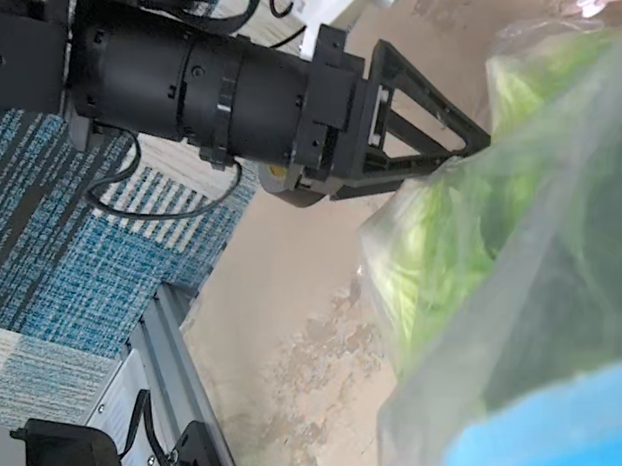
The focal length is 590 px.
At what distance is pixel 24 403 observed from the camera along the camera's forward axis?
2.377ft

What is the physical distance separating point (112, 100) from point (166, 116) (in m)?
0.02

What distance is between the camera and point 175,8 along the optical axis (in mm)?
281

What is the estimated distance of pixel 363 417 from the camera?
387 mm

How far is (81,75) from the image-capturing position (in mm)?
277

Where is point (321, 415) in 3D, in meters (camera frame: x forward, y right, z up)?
(0.422, 0.012, -0.119)

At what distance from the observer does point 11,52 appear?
264mm

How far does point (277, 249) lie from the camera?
55.4cm

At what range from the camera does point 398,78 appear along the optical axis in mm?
288

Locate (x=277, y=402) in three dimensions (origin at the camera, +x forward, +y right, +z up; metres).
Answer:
(0.470, -0.021, -0.121)

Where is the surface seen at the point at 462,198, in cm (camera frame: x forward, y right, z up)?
(29.2, 7.9, 1.7)

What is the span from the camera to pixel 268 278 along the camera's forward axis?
548 millimetres

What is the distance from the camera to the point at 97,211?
673mm

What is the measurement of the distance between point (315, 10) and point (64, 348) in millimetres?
531

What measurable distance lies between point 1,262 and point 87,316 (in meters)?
0.10

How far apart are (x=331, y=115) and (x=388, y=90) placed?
3.3 centimetres
